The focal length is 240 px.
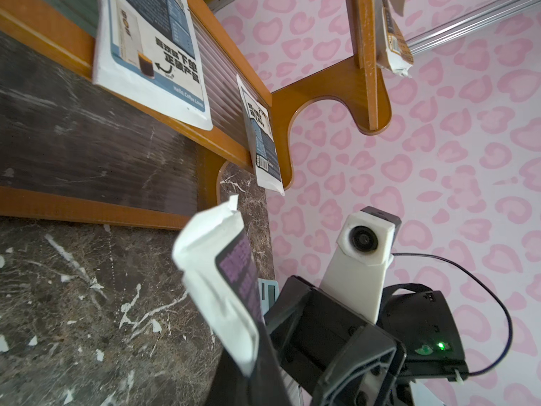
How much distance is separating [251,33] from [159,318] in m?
0.609

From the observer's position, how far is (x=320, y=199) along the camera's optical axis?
747mm

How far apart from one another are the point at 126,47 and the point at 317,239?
673 mm

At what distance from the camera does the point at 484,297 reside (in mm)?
585

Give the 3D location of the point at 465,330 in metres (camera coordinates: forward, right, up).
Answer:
(0.591, 0.438, -0.268)

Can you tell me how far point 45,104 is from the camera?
217 mm

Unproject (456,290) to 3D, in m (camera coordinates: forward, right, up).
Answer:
(0.604, 0.429, -0.190)

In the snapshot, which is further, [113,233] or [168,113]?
[113,233]

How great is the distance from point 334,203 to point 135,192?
0.568 metres

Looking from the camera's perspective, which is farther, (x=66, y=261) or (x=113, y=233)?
(x=113, y=233)

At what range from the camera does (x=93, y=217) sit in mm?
225

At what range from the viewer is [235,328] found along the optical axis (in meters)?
0.070

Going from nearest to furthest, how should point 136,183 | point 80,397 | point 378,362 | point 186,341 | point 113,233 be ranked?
point 378,362 < point 80,397 < point 113,233 < point 136,183 < point 186,341

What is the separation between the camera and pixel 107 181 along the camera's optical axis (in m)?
0.263

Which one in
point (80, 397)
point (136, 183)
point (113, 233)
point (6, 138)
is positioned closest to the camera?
point (6, 138)

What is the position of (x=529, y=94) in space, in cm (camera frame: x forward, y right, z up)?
(60.1, 58.4, 23.1)

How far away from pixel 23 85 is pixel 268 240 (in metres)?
0.553

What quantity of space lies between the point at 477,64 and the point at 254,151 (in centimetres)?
70.8

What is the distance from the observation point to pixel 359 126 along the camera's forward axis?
12.69 inches

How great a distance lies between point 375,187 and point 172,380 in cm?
62.6

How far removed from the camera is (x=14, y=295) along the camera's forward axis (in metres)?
0.177

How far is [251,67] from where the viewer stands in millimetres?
316

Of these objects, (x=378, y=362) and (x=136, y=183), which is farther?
(x=136, y=183)
